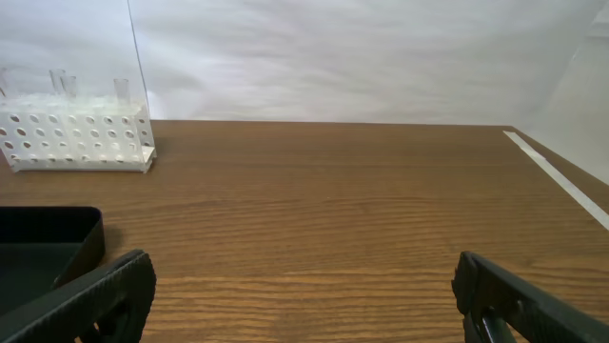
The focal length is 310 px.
The gripper's remaining advance to be level with the tray near [51, 236] is 171 millimetres.
To be in line with the tray near [51, 236], the fingertips should slide 262 millimetres left.
